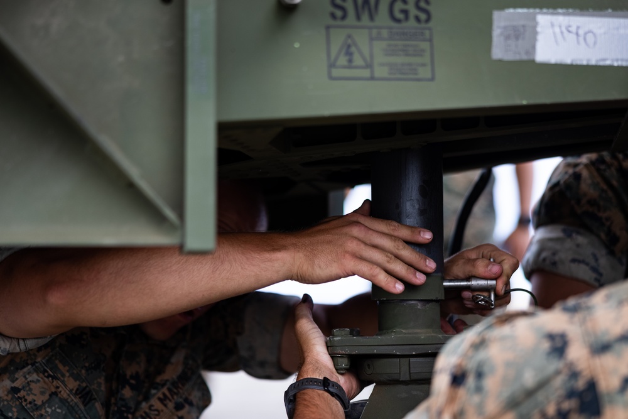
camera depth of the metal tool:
5.0 feet
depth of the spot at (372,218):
4.8 feet
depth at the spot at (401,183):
4.8 feet
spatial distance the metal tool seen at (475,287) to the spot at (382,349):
0.6 feet
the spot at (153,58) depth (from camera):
4.1 feet
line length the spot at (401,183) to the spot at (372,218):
0.2 feet
